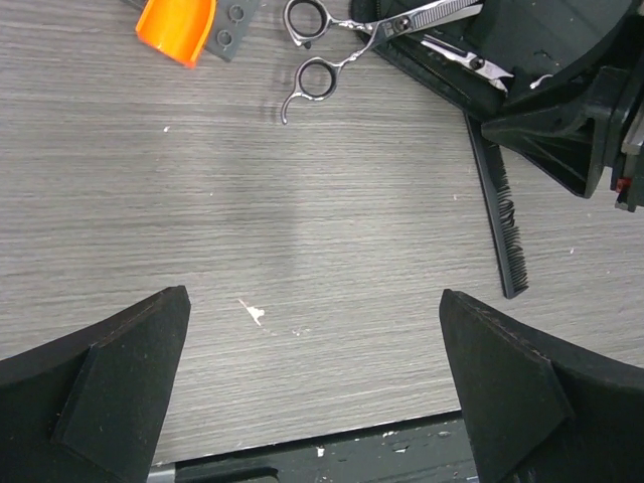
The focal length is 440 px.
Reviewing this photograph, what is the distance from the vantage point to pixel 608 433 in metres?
0.063

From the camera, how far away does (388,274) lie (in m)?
0.315

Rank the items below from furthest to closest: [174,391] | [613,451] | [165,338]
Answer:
1. [174,391]
2. [165,338]
3. [613,451]

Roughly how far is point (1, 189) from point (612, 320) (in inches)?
18.86

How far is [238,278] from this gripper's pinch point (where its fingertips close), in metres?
0.142

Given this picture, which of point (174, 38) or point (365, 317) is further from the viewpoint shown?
point (365, 317)

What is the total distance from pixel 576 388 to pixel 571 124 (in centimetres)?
17.2

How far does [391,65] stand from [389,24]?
1.11 inches

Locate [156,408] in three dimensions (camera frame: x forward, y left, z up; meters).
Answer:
(0.120, 0.046, -0.046)

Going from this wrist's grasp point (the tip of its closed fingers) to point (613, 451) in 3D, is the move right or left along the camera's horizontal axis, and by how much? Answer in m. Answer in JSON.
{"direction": "right", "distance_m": 0.046}

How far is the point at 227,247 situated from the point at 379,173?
114mm

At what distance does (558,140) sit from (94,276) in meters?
0.281

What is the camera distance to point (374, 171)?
299mm

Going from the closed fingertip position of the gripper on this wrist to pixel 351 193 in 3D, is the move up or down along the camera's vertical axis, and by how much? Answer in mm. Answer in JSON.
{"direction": "up", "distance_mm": 51}

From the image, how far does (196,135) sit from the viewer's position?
26.0cm

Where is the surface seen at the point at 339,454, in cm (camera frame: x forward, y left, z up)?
(32.7, -1.3, -16.1)

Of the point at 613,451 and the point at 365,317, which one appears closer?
the point at 613,451

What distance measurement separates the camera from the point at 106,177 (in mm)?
249

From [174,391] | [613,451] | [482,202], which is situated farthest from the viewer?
[482,202]

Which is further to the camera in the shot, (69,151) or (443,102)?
(443,102)

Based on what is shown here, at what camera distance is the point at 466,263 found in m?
0.334

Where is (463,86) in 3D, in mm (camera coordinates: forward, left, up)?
(300, -98, 107)

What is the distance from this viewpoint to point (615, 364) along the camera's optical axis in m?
0.081

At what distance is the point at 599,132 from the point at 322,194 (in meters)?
0.158

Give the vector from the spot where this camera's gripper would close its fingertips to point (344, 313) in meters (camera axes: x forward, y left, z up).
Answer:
(0.160, -0.020, -0.032)

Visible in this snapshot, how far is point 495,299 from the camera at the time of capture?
34.9cm

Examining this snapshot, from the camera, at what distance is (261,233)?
282 mm
